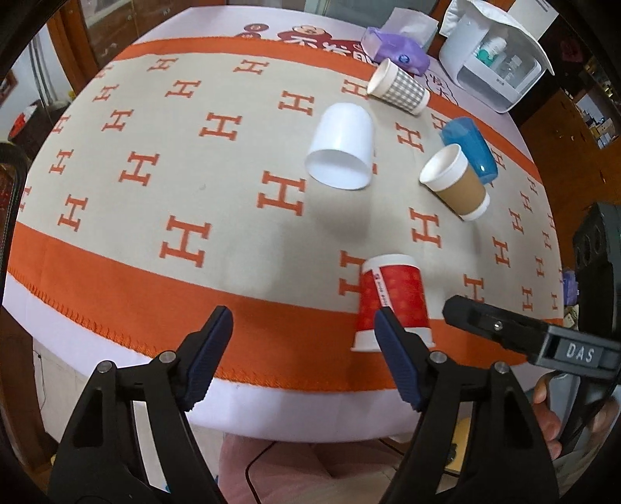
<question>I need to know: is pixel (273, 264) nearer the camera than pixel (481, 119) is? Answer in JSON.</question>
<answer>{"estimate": true}</answer>
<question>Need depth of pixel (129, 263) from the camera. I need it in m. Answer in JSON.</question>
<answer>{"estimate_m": 0.192}</answer>
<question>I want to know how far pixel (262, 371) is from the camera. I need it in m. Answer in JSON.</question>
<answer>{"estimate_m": 0.191}</answer>
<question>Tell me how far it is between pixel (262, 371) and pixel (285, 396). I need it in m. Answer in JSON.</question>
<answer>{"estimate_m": 0.033}</answer>
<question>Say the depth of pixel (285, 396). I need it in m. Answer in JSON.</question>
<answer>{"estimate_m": 0.187}</answer>
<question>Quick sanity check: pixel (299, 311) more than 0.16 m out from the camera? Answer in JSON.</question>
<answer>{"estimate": true}</answer>
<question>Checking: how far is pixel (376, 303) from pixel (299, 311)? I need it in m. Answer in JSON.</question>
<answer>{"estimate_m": 0.072}</answer>
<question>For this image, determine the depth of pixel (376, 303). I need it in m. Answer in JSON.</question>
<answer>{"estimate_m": 0.179}</answer>
